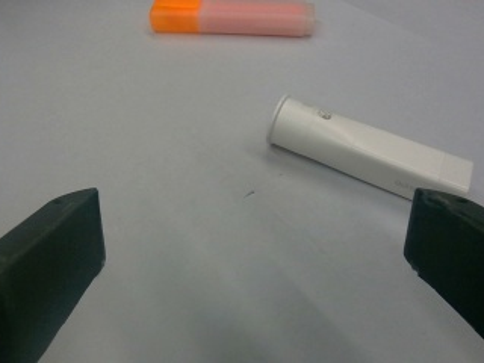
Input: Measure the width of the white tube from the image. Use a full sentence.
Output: The white tube is roughly 2.5 cm across.
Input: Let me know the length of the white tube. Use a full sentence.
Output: The longest measurement of the white tube is around 8.7 cm.
